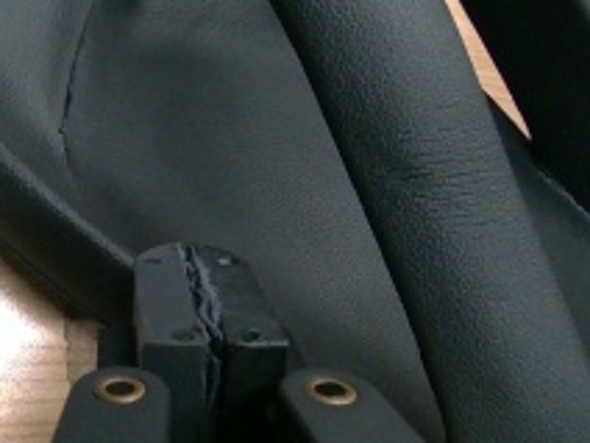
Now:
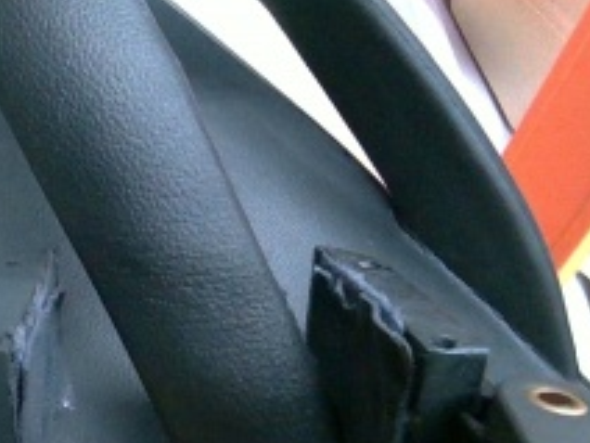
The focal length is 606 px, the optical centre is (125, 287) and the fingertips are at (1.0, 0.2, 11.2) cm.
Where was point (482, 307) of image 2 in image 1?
out of view
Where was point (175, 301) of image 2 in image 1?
[439, 198]
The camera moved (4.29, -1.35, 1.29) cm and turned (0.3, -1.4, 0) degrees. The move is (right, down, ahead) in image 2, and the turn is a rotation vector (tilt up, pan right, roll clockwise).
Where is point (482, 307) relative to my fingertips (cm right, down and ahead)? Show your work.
Match in image 1: out of view, so can't triangulate
Estimated depth ≈ 14.4 cm
Right of the camera = (x - centre x) × depth / focal length = (482 - 125) × 14.4 / 606 = 8.5 cm
Down from the camera = (y - centre y) × depth / focal length = (307 - 287) × 14.4 / 606 = 0.5 cm
Offset = (right, down, depth) - fingertips = (8.5, 0.5, 14.4) - (1.0, 0.2, 11.2) = (7.5, 0.3, 3.2) cm
Between the fingers? no
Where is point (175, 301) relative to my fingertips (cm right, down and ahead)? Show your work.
Match in image 1: (439, 198)
Lens distortion: small
Corrected for the turn = (439, 198) rotated by (-0.3, 1.4, 0) degrees = (458, 200)
Shift in x = 458 - 175 = 283 px
Pixels from centre = 458 - 125 = 333 px
Depth = (focal length × move right - pixels from centre × move ahead) / shift = (606 × 4.29 - 333 × 1.29) / 283 = (2599.74 - 429.57) / 283 = 2170.17 / 283 = 7.7 cm
Right of the camera = (x - centre x) × depth / focal length = (175 - 125) × 7.7 / 606 = 0.6 cm
Down from the camera = (y - centre y) × depth / focal length = (301 - 287) × 7.7 / 606 = 0.2 cm
Offset = (right, down, depth) - fingertips = (0.6, 0.2, 7.7) - (1.0, 0.2, 11.2) = (-0.4, 0.0, -3.5) cm
Between the fingers? maybe
